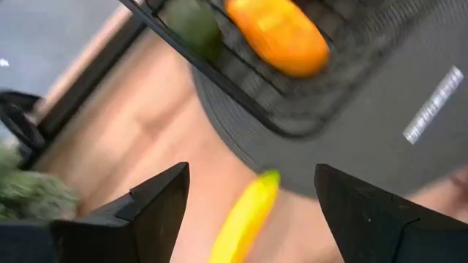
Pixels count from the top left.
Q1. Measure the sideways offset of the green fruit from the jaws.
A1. Left 0.058 meters

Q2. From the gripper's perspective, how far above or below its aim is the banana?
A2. Down 0.099 meters

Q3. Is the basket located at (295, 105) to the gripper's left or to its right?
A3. Right

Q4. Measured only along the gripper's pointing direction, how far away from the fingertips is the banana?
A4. Approximately 0.097 meters

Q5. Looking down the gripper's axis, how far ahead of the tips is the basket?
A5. Approximately 0.169 meters

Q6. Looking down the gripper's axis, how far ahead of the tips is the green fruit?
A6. Approximately 0.169 meters

